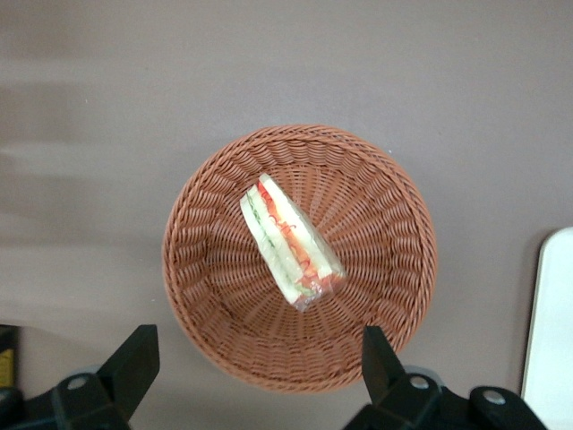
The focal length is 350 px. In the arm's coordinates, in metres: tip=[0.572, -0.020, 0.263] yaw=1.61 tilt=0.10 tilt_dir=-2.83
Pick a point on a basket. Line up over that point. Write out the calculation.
Basket: pixel (376, 206)
Spot straight below the gripper: (279, 267)
Error right in the image ≈ 0.109 m
Error up in the image ≈ 0.050 m
Image right, in the arm's axes = (cos(yaw), sin(yaw)) = (cos(1.61), sin(1.61)) = (-0.039, 0.999)
Image up, in the arm's axes = (-sin(yaw), cos(yaw)) = (-0.999, -0.039)
Move = error right × image right + error up × image up = 0.109 × (-0.039, 0.999) + 0.050 × (-0.999, -0.039) = (-0.054, 0.107) m
Goal = tip + move = (0.572, -0.020) + (-0.054, 0.107) = (0.518, 0.087) m
Length of the move = √((-0.054)² + 0.107²) = 0.120 m
Lined up before the move (within 0.02 m)? 0.120 ≥ 0.02, so no
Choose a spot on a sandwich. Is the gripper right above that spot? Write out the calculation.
Sandwich: pixel (288, 240)
Spot straight below the gripper: (279, 267)
Error right in the image ≈ 0.009 m
Error up in the image ≈ 0.023 m
Image right, in the arm's axes = (cos(yaw), sin(yaw)) = (cos(1.61), sin(1.61)) = (-0.039, 0.999)
Image up, in the arm's axes = (-sin(yaw), cos(yaw)) = (-0.999, -0.039)
Move = error right × image right + error up × image up = 0.009 × (-0.039, 0.999) + 0.023 × (-0.999, -0.039) = (-0.023, 0.008) m
Goal = tip + move = (0.572, -0.020) + (-0.023, 0.008) = (0.549, -0.012) m
Length of the move = √((-0.023)² + 0.008²) = 0.024 m
Lined up (within 0.02 m)? 0.024 ≥ 0.02, so no
